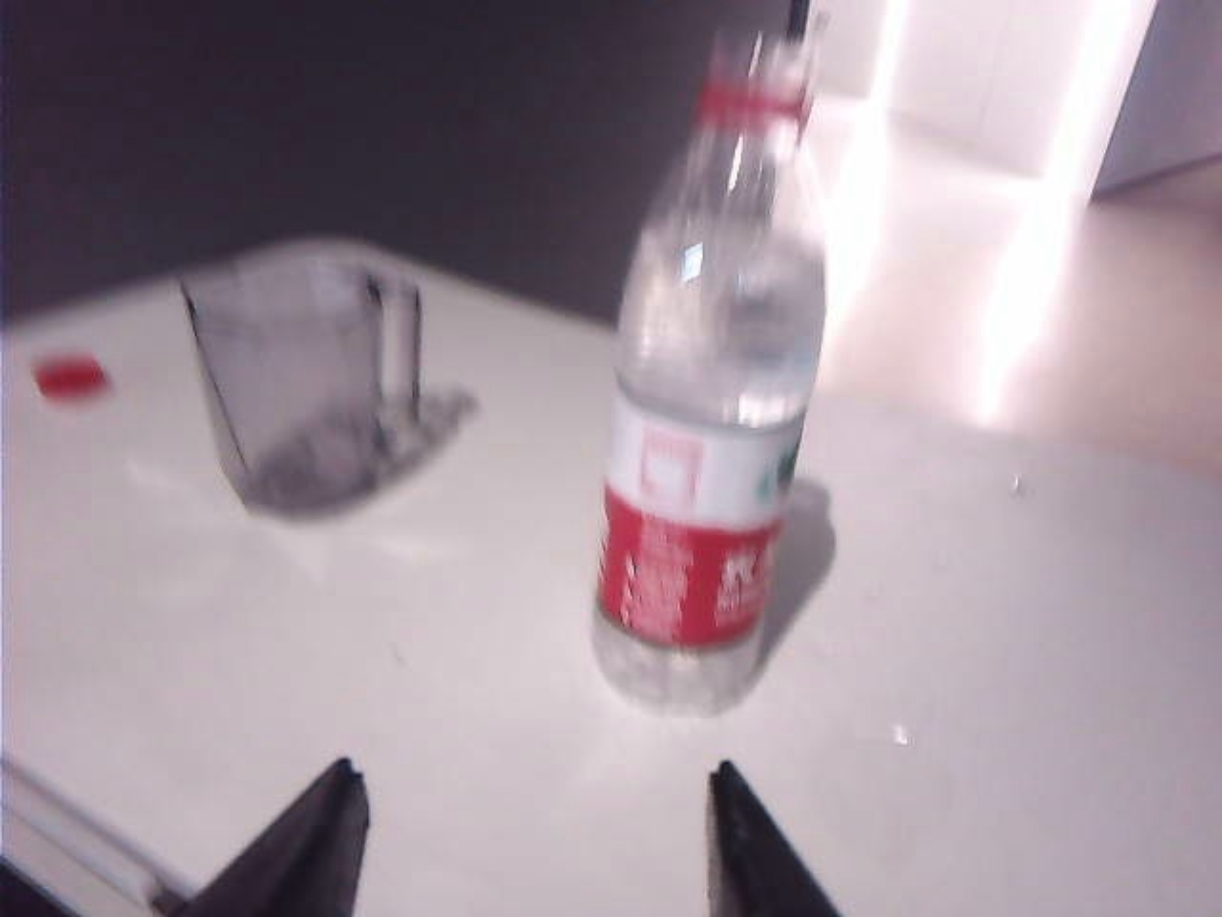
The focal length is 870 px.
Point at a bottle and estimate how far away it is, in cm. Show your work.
Pixel: (722, 291)
Edges: (619, 351), (812, 383)
Size in the image = √((812 - 619)² + (383 - 351)²) = 196 px
Real size ≈ 5.9 cm
Distance from the camera = focal length · real size / size in the image = 870 · 5.9 / 196 = 26.2 cm
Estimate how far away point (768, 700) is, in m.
0.340
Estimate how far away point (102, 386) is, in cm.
51.5
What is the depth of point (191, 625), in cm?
34.9
